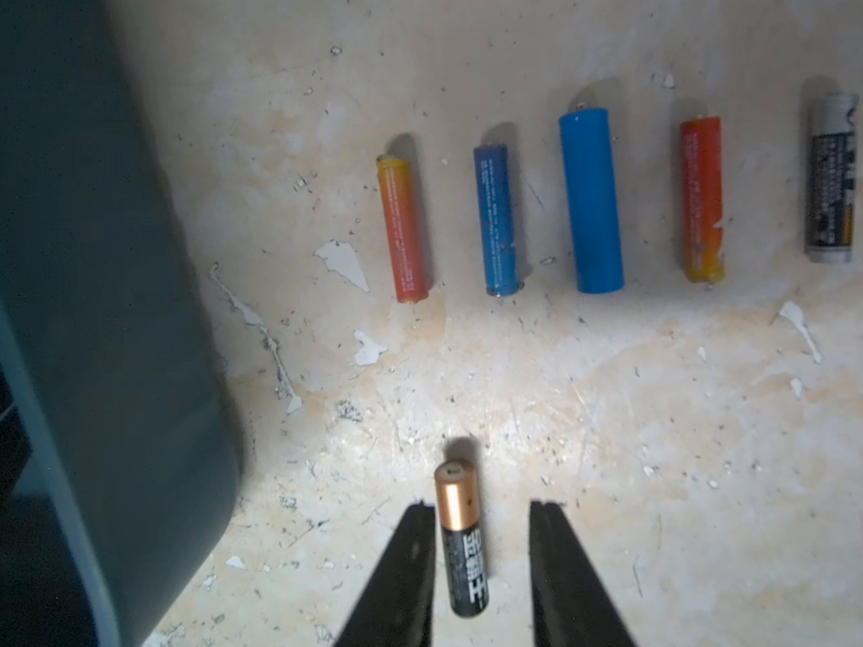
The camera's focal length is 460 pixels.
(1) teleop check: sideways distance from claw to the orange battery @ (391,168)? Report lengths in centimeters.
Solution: Left: 2.2 centimeters.
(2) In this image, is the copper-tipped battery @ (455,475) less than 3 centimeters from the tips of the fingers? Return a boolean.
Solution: False
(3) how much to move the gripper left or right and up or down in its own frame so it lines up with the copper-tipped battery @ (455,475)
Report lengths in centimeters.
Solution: Left: 0.3 centimeters and down: 3.4 centimeters.
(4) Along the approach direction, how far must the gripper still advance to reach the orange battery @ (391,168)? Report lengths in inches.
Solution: 2.8 inches.
